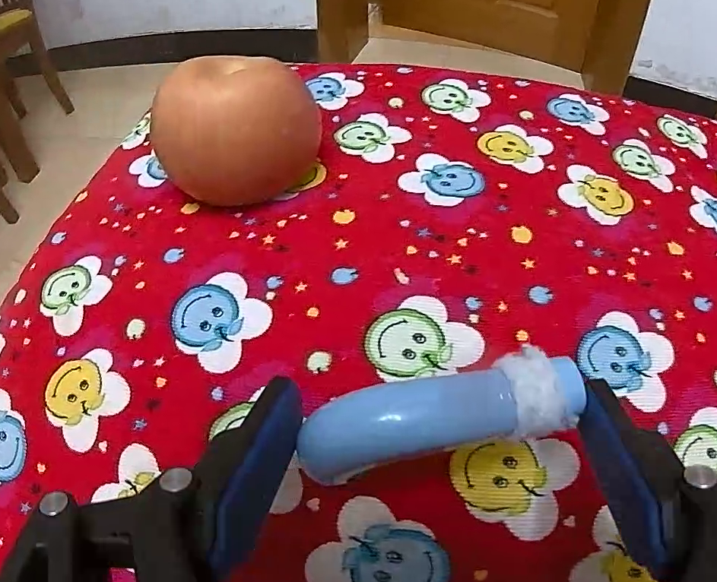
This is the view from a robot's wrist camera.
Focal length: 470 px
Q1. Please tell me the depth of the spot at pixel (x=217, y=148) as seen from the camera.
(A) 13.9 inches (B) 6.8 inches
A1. (B)

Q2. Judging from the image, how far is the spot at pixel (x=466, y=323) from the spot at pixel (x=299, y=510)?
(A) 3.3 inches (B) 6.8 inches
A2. (A)

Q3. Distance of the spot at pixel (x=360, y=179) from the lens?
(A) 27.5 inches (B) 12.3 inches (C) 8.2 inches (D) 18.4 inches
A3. (C)

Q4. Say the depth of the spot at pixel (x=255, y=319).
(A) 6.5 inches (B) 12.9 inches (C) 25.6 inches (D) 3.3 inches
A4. (A)

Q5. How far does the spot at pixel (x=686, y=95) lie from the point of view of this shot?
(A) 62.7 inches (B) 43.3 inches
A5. (B)

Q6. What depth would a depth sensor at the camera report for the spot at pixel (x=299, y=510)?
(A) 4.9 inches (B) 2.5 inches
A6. (A)

